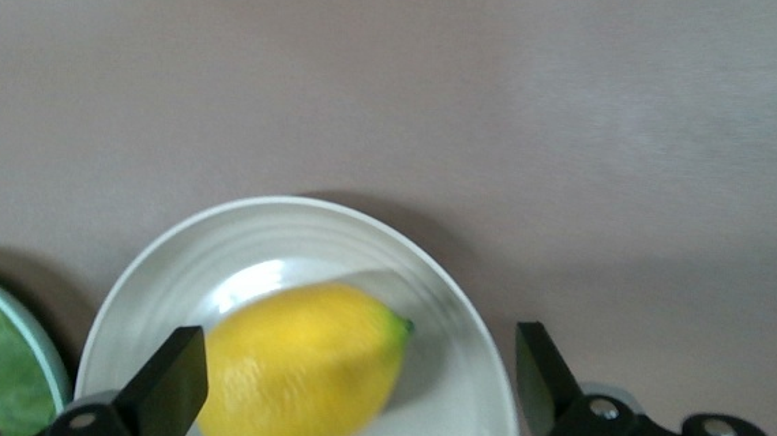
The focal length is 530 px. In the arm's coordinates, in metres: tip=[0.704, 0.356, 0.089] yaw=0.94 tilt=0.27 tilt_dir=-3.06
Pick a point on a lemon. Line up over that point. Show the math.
Lemon: at (304, 363)
Where the gripper would land: (400, 288)
Error right in the image ≈ -0.029 m
Error up in the image ≈ -0.020 m
Image right, in the arm's axes = (cos(yaw), sin(yaw)) = (cos(0.94), sin(0.94)) = (0.590, 0.808)
Image up, in the arm's axes = (-sin(yaw), cos(yaw)) = (-0.808, 0.590)
Move = error right · image right + error up · image up = -0.029 · (0.590, 0.808) + (-0.020) · (-0.808, 0.590) = (-0.001, -0.035) m
Goal = tip + move = (0.704, 0.356) + (-0.001, -0.035) = (0.703, 0.321) m
Length of the move = √((-0.001)² + (-0.035)²) = 0.035 m
Lined up already (within 0.02 m)? 0.035 ≥ 0.02, so no
